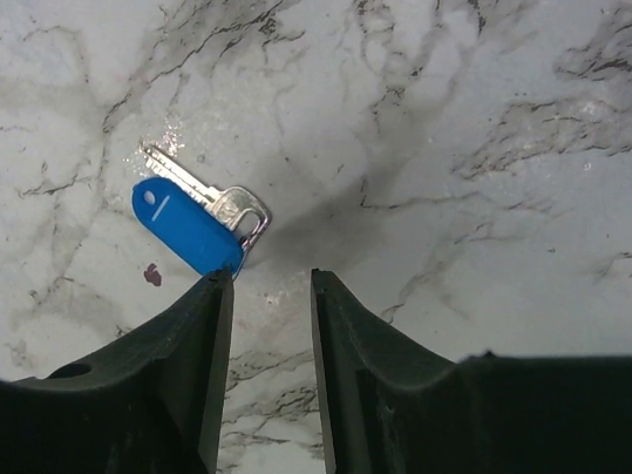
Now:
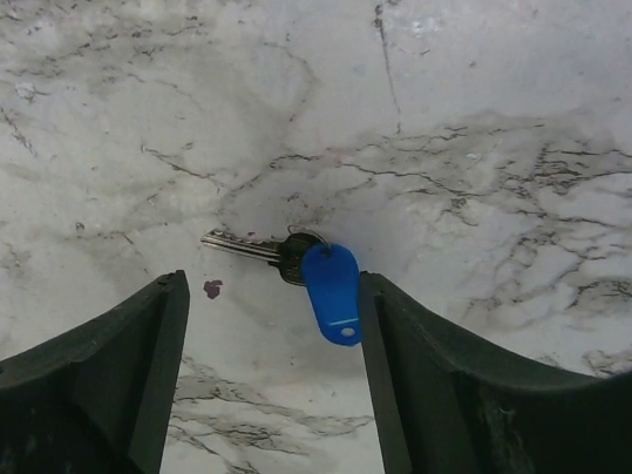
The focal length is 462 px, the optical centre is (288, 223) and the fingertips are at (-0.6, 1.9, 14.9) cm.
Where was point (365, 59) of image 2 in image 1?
out of view
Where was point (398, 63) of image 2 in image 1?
out of view
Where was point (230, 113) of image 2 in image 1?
[47, 115]
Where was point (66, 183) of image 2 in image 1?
[1, 265]
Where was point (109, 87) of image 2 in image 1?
out of view
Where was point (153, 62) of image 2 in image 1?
out of view
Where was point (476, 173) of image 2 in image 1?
out of view
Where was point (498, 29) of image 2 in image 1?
out of view
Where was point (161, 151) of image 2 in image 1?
[32, 187]
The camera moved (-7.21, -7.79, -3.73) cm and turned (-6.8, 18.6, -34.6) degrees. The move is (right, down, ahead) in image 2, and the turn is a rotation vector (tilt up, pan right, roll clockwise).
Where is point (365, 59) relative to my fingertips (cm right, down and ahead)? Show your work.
In image 1: out of view, so can't triangulate
Depth by eye ~ 16.0 cm
Right of the camera = (x - centre x) * depth / focal length = (365 - 288) * 16.0 / 462 = 2.7 cm
Down from the camera = (y - centre y) * depth / focal length = (59 - 223) * 16.0 / 462 = -5.7 cm
Offset = (right, down, depth) - fingertips = (2.7, -5.7, 16.0) - (-0.6, 1.9, 14.9) = (3.3, -7.6, 1.1) cm
Between the fingers? no
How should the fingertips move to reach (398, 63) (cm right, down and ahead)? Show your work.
In image 1: out of view, so can't triangulate
Depth by eye ~ 15.9 cm
Right of the camera = (x - centre x) * depth / focal length = (398 - 288) * 15.9 / 462 = 3.8 cm
Down from the camera = (y - centre y) * depth / focal length = (63 - 223) * 15.9 / 462 = -5.5 cm
Offset = (right, down, depth) - fingertips = (3.8, -5.5, 15.9) - (-0.6, 1.9, 14.9) = (4.4, -7.4, 1.0) cm
Between the fingers? no
